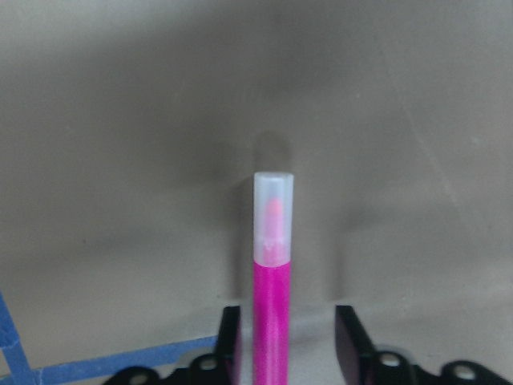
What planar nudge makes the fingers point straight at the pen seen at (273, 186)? left: 6 millimetres, up: 61 millimetres
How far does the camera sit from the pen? roughly 149 millimetres
